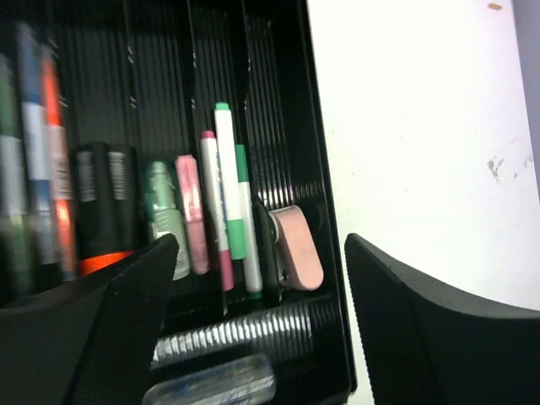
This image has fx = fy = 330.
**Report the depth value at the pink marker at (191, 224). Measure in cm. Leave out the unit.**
23.1

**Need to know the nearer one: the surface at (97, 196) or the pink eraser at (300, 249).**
surface at (97, 196)

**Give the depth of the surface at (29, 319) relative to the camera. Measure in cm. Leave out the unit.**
6.5

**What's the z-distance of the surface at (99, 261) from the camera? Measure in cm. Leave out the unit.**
19.4

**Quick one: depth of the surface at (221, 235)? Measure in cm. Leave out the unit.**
24.8

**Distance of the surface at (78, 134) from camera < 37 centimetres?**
Yes.

